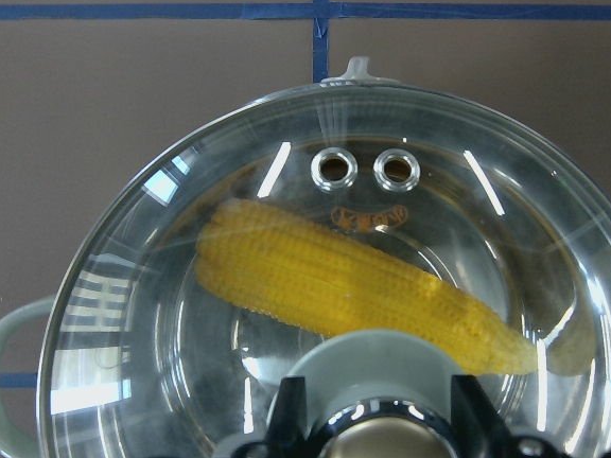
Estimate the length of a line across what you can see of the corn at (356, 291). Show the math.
Actual size ~ 16.8 cm
Opposite edges: (199, 236), (535, 355)
Apparent size = sqrt((535 - 199)**2 + (355 - 236)**2) = 356 px
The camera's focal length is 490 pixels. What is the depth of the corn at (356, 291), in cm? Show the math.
Depth = focal length * actual size / apparent size = 490 * 16.8 / 356 = 23.1 cm
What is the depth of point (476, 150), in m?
0.211
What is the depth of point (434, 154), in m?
0.220
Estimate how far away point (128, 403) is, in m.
0.208
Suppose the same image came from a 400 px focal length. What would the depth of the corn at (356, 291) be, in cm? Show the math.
Depth = focal length * actual size / apparent size = 400 * 16.8 / 356 = 18.9 cm
